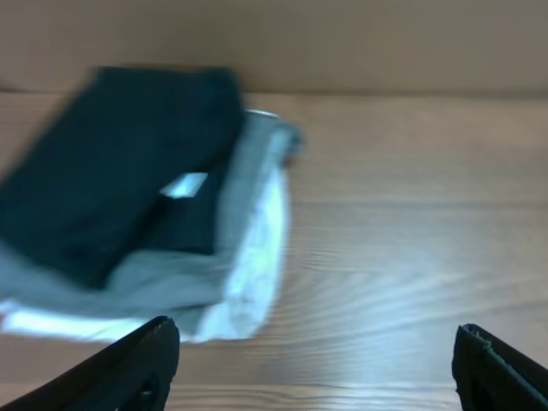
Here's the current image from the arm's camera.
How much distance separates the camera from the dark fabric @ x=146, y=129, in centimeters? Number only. 33.3
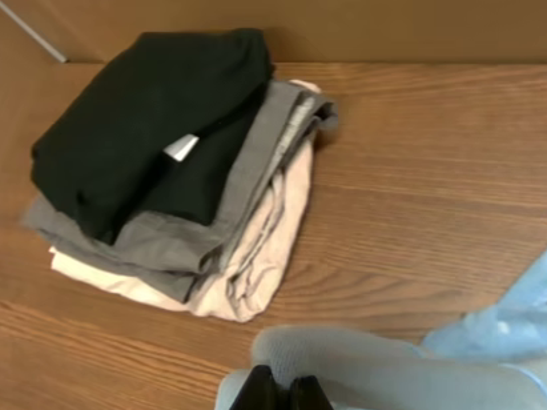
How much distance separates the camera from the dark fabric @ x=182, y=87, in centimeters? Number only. 38.9
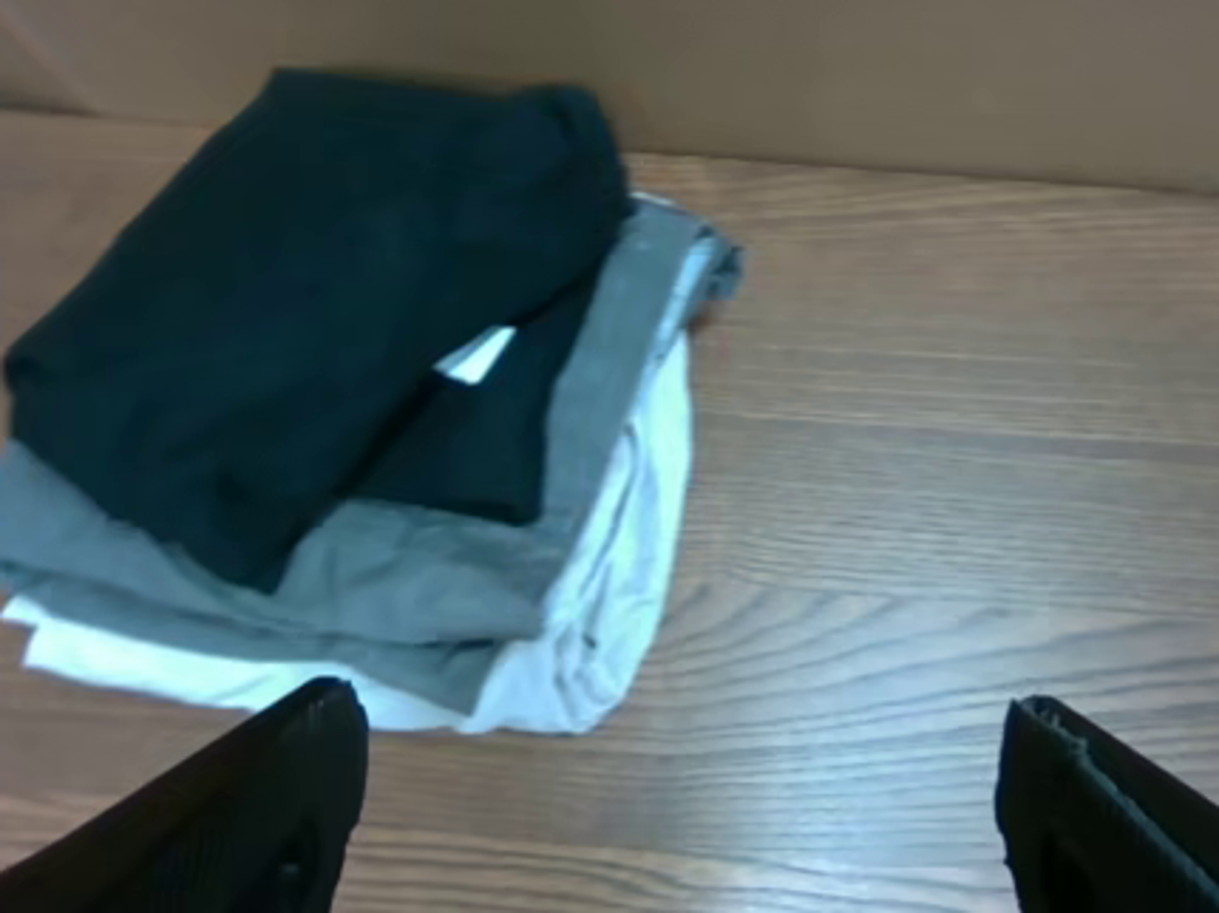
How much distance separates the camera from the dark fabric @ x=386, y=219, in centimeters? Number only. 35.6
